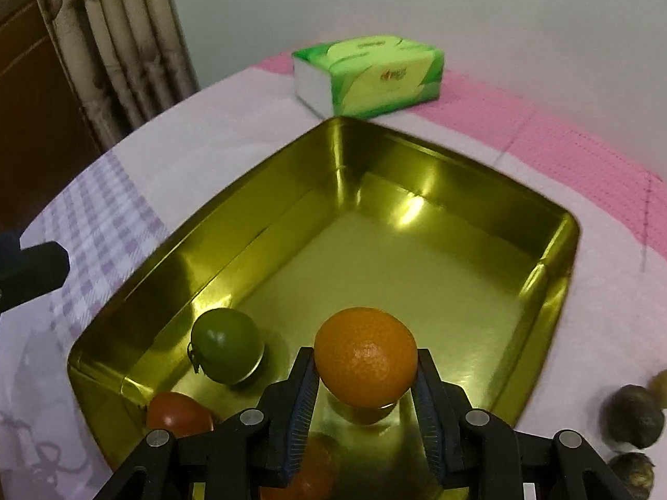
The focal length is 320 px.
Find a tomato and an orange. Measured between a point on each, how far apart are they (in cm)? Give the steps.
Tomato: pixel (175, 413), depth ≈ 11.7 cm
Orange: pixel (365, 350), depth ≈ 10.2 cm
Difference across the image ≈ 9.4 cm
Depth difference = 11.7 − 10.2 = 1.5 cm
Distance = √(difference across the image² + depth difference²) = √(9.4² + 1.5²) = 9.5 cm
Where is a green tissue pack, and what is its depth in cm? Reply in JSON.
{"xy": [368, 76], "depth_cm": 25.1}
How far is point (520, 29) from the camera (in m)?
0.259
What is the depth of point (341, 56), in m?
0.246
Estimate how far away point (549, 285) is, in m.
0.162
